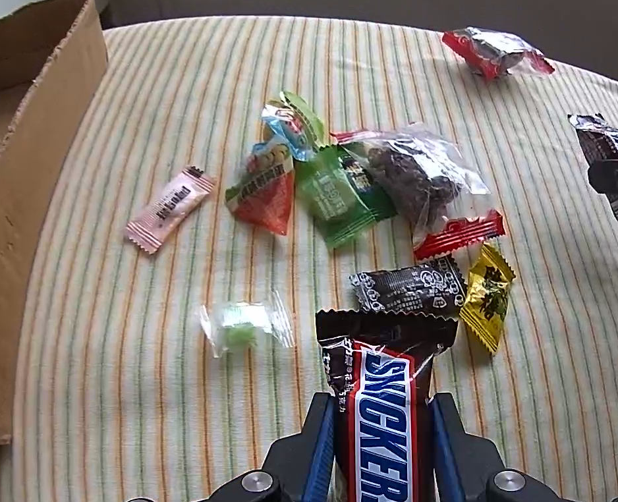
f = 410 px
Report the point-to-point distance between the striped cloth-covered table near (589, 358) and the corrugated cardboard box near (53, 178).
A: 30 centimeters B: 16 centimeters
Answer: A: 30 centimeters
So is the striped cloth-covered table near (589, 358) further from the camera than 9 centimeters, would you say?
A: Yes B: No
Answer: A: Yes
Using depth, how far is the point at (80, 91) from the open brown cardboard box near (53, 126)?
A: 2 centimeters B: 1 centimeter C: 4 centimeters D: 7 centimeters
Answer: C: 4 centimeters
